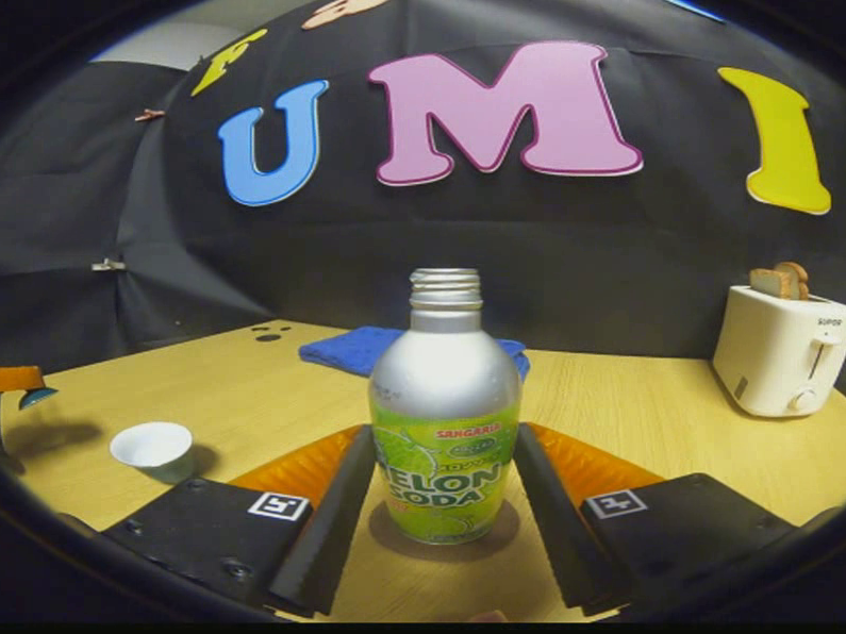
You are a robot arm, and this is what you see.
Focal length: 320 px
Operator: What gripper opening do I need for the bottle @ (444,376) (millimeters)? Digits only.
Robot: 57
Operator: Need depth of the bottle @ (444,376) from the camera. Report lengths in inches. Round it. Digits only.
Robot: 4
